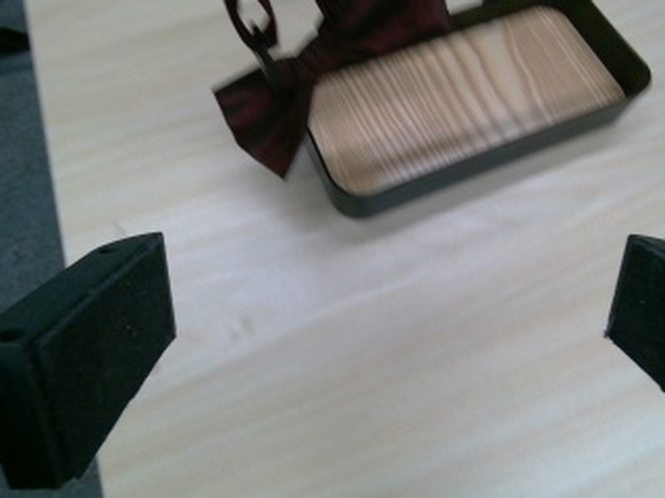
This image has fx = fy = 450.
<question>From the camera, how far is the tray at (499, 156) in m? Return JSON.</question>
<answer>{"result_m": 0.251}</answer>
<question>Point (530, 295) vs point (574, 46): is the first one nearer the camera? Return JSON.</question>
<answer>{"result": true}</answer>
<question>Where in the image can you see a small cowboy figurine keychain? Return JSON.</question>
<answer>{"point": null}</answer>
